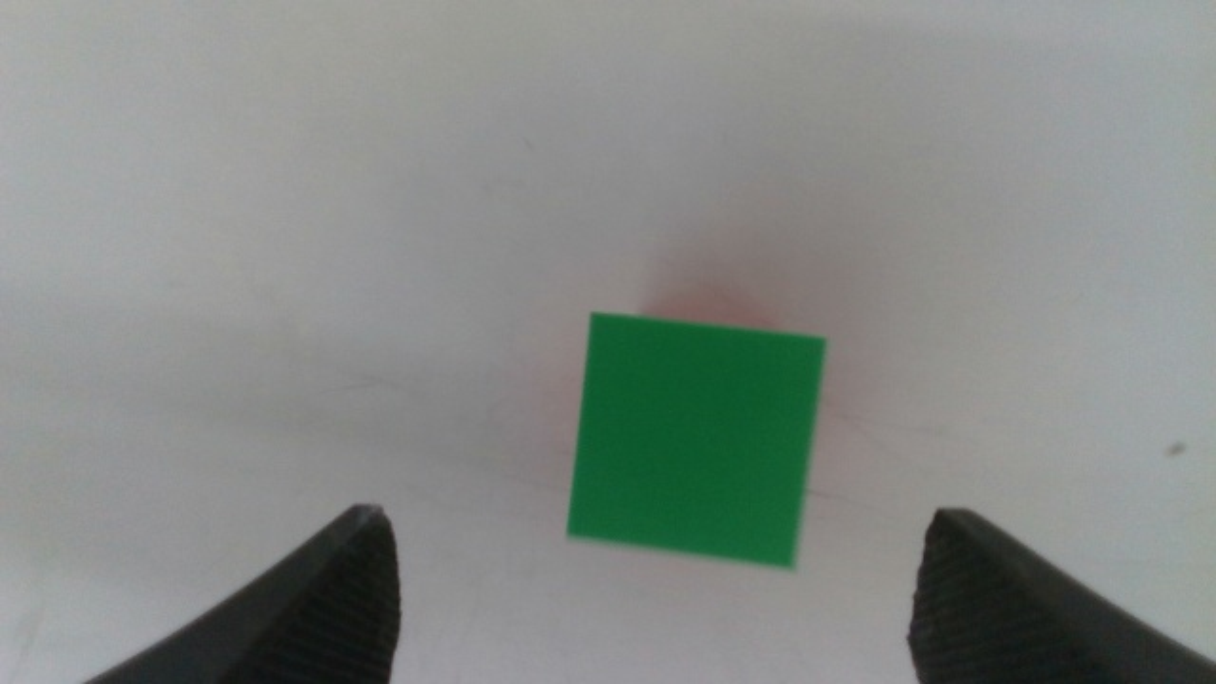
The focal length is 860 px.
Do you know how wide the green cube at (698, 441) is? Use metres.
About 0.05 metres.
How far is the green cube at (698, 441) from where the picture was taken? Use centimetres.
Roughly 18 centimetres from the viewpoint.
